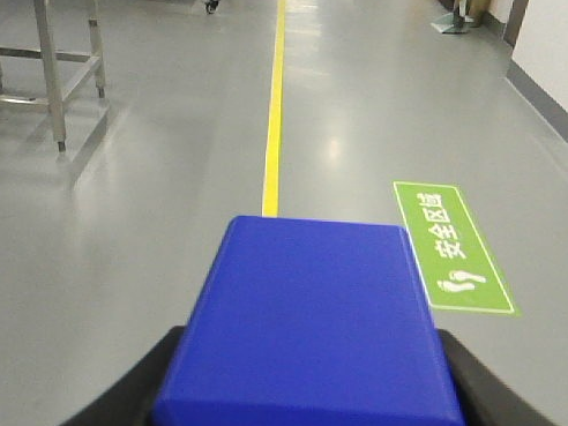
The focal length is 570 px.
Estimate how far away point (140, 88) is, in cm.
278.9
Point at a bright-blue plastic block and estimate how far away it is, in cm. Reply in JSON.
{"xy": [306, 406], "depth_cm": 8.4}
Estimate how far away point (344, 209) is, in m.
2.074
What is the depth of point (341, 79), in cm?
322.6
